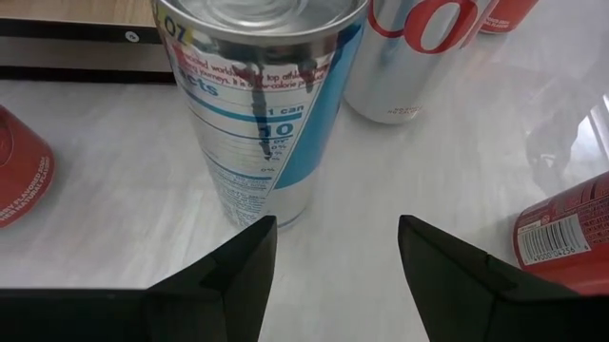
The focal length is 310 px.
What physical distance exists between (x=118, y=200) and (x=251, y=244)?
13.2 centimetres

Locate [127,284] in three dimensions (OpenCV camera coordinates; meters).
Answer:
(-0.091, 0.056, 0.155)

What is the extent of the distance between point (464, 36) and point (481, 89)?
120mm

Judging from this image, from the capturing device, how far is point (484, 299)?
0.06 metres

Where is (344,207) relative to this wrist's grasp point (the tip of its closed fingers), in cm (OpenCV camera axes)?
(1.3, 0.1, 7.9)

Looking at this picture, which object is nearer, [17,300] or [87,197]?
[17,300]

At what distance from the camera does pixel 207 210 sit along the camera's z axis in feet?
0.58

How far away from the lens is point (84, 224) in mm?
166

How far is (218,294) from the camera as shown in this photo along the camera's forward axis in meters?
0.06

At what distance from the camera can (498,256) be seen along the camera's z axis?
185mm

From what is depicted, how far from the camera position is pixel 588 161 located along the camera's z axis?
8.99 inches

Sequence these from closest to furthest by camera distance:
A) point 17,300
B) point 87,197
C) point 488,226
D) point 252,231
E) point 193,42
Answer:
point 17,300, point 193,42, point 252,231, point 87,197, point 488,226

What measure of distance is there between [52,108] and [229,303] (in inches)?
8.29

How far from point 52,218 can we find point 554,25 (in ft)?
1.45

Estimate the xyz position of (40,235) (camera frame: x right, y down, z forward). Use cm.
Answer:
(-14.1, 3.2, 16.1)

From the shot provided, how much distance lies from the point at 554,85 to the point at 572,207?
167 mm

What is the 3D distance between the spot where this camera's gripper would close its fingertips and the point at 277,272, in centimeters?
7.2

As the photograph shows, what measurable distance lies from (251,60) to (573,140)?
0.914ft

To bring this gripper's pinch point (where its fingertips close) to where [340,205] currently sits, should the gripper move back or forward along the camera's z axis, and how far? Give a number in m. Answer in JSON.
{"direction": "forward", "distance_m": 0.079}

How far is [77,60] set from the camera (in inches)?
7.62

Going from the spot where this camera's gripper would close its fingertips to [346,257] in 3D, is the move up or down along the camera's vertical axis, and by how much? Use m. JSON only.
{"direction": "down", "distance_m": 0.028}

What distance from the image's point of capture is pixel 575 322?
0.140 feet

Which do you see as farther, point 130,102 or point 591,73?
point 591,73

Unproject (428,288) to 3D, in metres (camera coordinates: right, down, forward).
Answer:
(0.033, 0.031, 0.083)

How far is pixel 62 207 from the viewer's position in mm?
168

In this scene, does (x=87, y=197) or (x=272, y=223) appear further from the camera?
(x=87, y=197)

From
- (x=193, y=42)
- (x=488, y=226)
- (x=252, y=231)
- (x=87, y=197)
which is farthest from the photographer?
(x=488, y=226)
